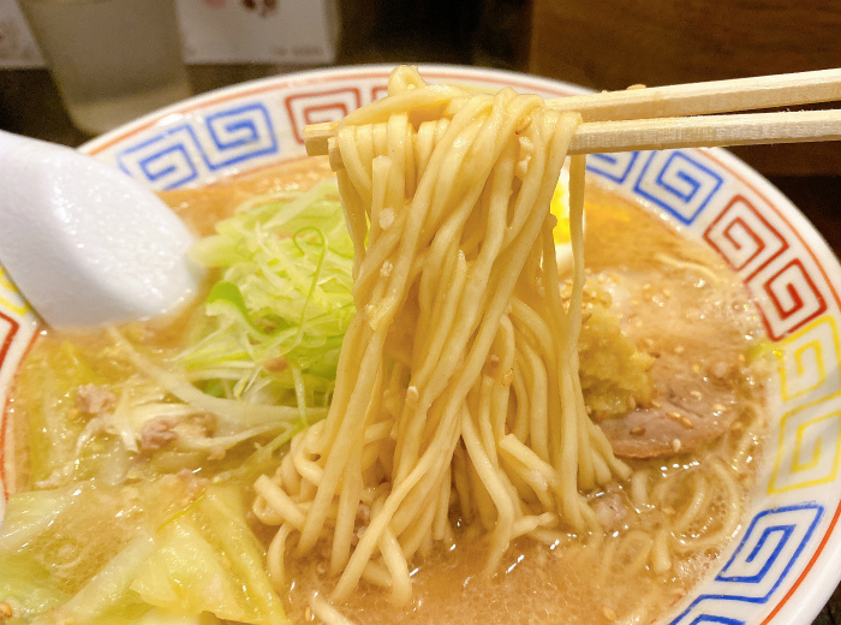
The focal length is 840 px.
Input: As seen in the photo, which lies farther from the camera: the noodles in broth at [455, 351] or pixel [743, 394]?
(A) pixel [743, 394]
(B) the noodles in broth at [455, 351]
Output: (A) pixel [743, 394]
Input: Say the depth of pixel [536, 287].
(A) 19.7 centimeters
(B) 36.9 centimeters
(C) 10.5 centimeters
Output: (A) 19.7 centimeters
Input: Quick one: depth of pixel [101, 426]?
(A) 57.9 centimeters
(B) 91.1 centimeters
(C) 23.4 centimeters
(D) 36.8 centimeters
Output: (C) 23.4 centimeters
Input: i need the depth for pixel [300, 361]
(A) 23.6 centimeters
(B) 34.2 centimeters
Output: (A) 23.6 centimeters
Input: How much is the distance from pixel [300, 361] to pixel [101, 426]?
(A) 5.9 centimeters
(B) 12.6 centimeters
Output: (A) 5.9 centimeters
